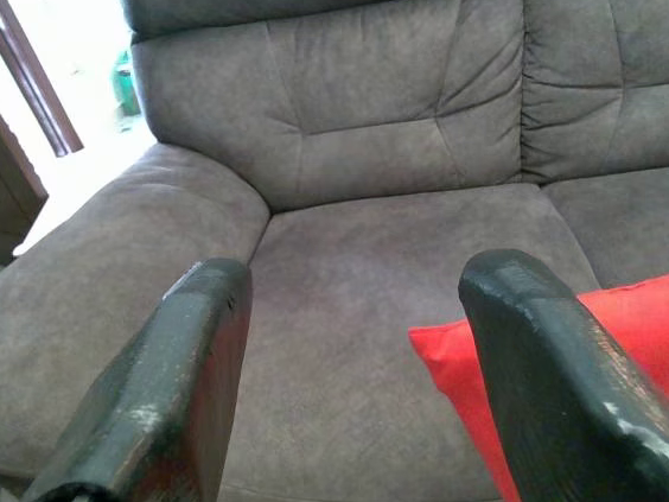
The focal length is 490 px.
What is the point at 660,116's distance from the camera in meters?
0.727

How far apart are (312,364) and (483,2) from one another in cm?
60.8

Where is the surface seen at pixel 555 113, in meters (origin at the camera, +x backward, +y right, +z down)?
(-0.768, 0.351, -0.219)

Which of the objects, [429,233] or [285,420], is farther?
[429,233]

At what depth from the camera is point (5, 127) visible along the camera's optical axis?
123.2 centimetres

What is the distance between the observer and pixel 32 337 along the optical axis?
0.473 m

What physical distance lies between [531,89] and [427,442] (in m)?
0.585

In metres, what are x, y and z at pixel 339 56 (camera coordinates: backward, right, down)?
(-0.772, 0.009, -0.313)

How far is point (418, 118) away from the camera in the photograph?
78.5cm

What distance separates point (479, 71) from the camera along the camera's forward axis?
763mm

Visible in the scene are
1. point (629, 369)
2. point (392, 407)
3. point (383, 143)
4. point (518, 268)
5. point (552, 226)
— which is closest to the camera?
point (629, 369)

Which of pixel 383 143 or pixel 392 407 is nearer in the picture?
pixel 392 407

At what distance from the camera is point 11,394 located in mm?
437

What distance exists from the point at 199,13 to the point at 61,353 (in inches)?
23.17

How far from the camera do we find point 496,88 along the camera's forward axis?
77.0cm

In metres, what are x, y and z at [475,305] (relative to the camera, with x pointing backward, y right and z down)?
(-0.098, 0.028, 0.011)

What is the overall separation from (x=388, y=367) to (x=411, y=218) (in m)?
0.294

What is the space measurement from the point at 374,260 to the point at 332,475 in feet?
0.924

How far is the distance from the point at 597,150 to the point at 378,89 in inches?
14.04

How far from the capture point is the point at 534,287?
8.0cm

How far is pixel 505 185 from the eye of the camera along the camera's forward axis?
79.5 centimetres

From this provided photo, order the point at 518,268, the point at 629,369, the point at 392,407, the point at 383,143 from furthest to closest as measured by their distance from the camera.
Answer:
the point at 383,143 → the point at 392,407 → the point at 518,268 → the point at 629,369

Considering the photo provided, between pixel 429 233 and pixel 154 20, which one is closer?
pixel 429 233
